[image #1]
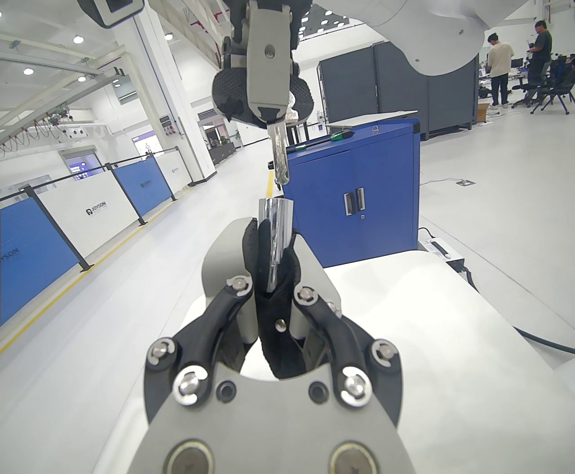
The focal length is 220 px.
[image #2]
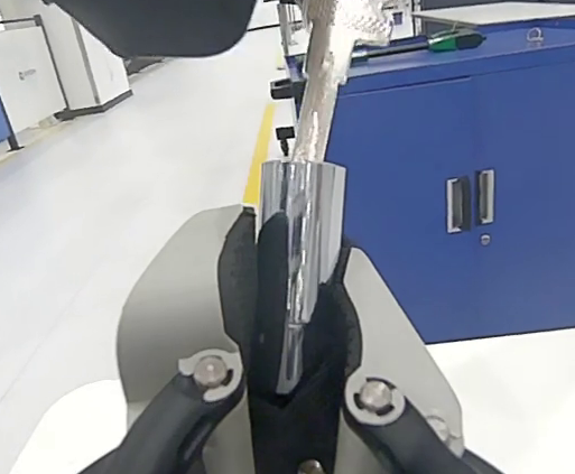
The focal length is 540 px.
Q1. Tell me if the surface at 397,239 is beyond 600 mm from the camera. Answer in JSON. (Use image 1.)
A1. {"estimate": true}

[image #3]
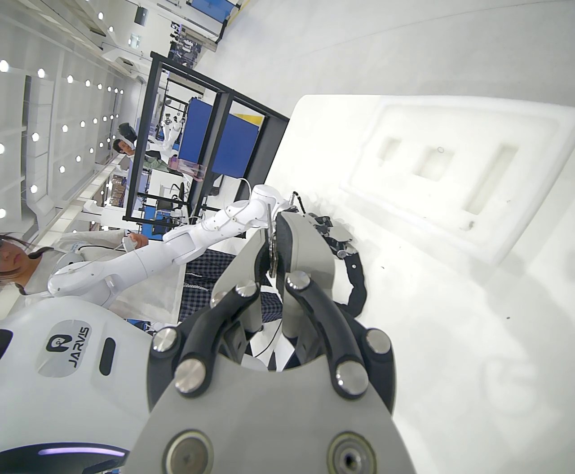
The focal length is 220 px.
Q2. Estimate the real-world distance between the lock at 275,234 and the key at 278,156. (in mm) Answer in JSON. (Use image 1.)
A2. {"estimate_mm": 47}

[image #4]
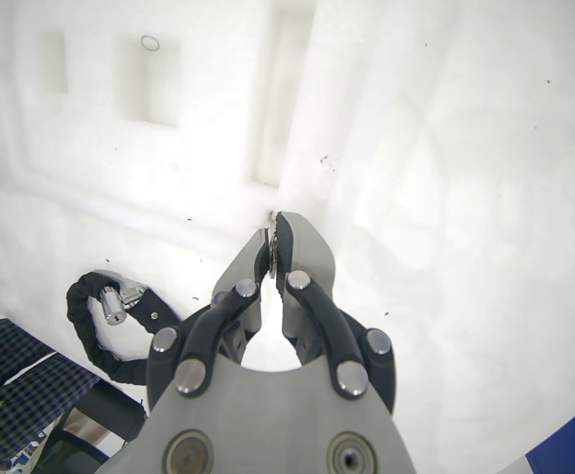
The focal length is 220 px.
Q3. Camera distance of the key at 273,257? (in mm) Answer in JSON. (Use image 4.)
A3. {"estimate_mm": 116}

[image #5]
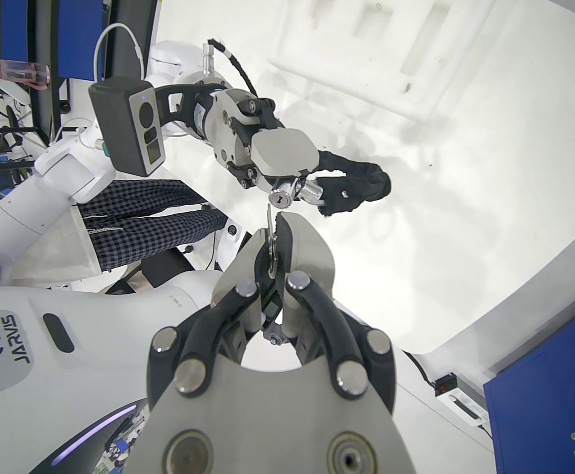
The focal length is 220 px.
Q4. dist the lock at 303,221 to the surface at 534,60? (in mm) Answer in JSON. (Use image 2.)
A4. {"estimate_mm": 996}

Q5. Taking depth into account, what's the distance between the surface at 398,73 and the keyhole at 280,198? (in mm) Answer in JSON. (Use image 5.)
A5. {"estimate_mm": 310}

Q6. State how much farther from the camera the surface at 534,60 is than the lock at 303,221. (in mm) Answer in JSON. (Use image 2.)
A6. {"estimate_mm": 839}

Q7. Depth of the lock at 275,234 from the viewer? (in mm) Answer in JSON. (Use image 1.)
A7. {"estimate_mm": 110}

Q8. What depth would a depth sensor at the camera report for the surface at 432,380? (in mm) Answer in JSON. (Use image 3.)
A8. {"estimate_mm": 308}

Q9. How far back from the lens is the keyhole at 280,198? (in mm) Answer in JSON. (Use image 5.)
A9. {"estimate_mm": 166}

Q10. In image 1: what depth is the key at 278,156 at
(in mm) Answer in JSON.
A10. {"estimate_mm": 124}

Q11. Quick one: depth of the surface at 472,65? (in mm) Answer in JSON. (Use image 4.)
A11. {"estimate_mm": 112}

